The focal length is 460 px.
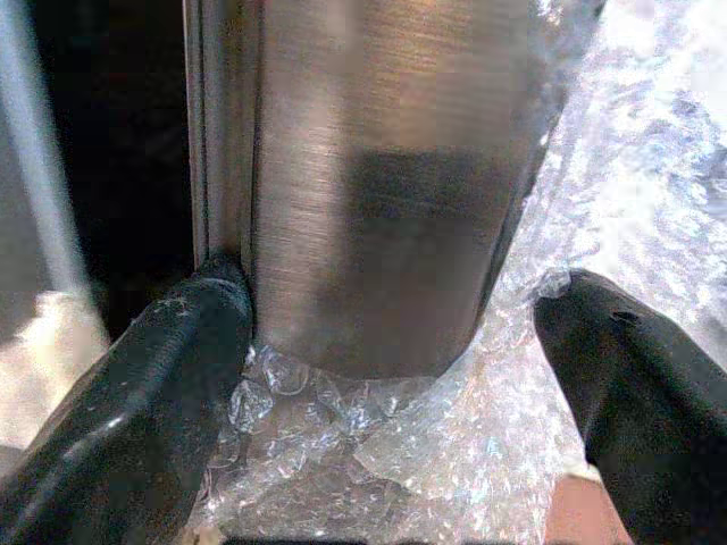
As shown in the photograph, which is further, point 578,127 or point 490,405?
point 490,405

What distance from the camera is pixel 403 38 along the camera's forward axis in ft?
0.219

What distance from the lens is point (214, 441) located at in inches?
3.10

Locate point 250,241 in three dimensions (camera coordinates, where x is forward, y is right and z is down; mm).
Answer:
(87, -21, -6)

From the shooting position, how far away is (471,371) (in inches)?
4.42

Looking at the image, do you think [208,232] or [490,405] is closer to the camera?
[208,232]

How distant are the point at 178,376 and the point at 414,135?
5.1 centimetres

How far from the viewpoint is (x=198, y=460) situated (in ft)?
0.239

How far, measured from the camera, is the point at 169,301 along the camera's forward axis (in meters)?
0.075

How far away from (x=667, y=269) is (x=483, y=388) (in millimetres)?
50

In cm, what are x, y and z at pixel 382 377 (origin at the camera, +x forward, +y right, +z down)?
(10.6, 0.4, 2.4)

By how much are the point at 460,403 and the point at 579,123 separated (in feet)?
0.228

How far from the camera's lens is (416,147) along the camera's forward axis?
0.076 m

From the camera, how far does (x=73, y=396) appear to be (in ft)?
0.197

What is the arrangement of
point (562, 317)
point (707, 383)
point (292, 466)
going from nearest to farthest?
point (707, 383)
point (562, 317)
point (292, 466)

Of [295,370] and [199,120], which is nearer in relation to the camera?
[199,120]

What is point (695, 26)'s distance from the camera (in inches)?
3.34

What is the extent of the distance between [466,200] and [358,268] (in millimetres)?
23

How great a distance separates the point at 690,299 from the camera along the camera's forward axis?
0.110 metres

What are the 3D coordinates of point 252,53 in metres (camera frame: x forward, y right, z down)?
(0.070, -0.017, -0.033)

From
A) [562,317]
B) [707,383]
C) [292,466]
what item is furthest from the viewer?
[292,466]

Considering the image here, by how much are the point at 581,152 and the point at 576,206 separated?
0.011 metres
